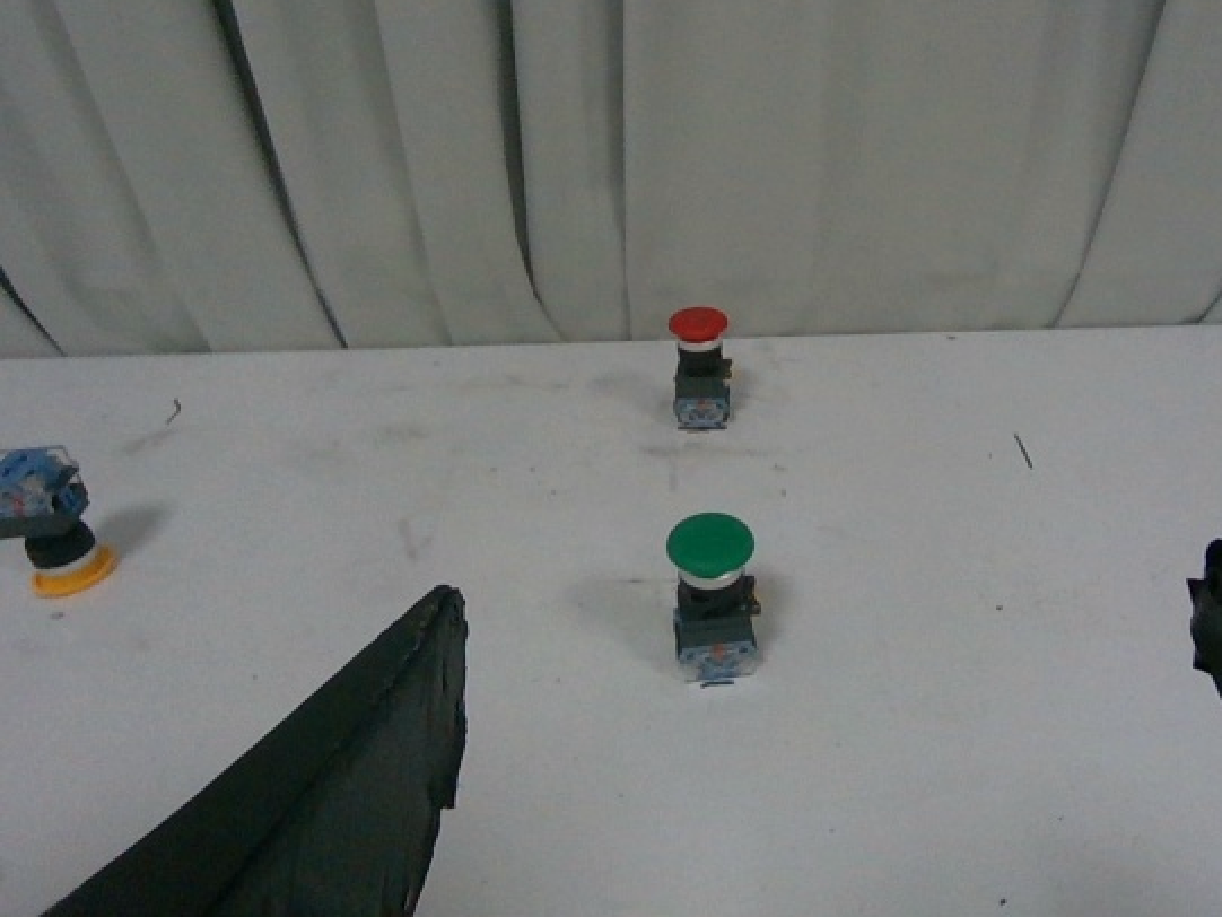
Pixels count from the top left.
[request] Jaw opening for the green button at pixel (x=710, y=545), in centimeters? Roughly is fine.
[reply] 4 cm
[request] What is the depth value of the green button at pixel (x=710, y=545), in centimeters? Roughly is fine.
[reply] 39 cm
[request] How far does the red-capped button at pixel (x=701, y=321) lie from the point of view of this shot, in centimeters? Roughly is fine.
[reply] 58 cm
